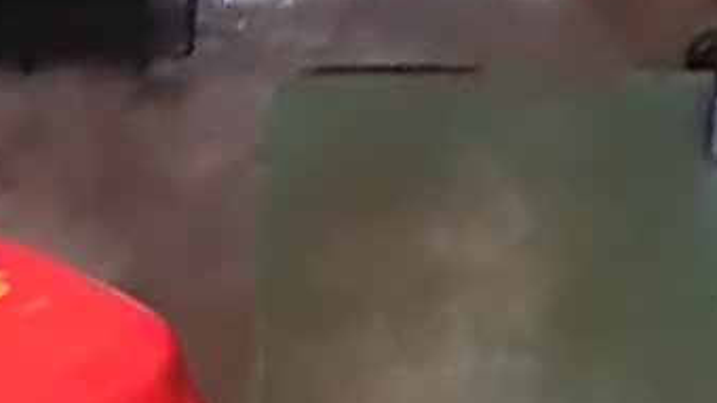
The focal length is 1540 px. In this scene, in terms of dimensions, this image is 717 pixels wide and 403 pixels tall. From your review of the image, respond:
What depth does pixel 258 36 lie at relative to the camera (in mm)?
2217

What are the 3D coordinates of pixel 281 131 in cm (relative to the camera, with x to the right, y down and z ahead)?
(-7.6, -6.9, 152.8)

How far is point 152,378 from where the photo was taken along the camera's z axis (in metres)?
1.058

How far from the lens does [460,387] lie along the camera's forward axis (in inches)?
33.88

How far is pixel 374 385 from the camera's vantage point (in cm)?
86.5

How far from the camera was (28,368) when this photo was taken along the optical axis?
107.7cm

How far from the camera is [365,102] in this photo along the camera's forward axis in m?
1.501

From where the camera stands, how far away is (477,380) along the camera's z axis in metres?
0.863

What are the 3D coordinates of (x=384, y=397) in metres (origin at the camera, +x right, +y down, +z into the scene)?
(0.014, 0.107, 0.851)

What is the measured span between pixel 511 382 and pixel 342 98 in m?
0.691

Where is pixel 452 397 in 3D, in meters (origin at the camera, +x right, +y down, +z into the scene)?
(0.051, 0.107, 0.855)

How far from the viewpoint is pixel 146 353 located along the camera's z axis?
1.078 meters

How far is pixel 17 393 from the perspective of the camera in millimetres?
1057
